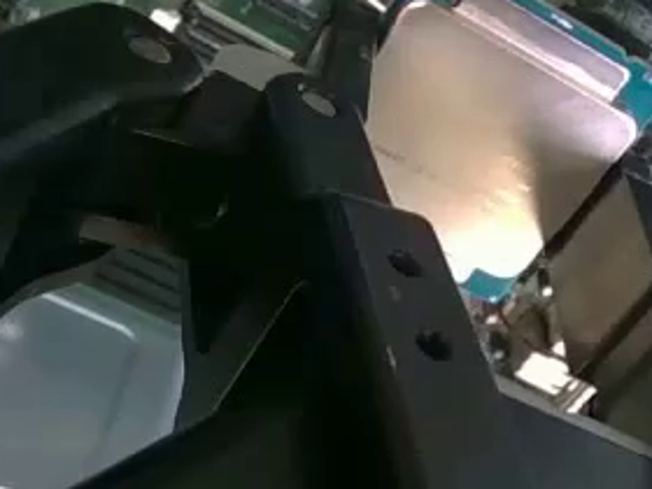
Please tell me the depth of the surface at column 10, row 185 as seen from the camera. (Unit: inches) 3.4 in
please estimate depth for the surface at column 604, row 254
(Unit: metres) 0.138 m
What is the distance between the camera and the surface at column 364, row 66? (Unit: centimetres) 12.8 cm
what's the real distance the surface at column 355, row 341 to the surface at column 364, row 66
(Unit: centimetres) 6.0 cm
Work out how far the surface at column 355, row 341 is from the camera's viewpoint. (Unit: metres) 0.078 m
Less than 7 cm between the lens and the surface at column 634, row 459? no
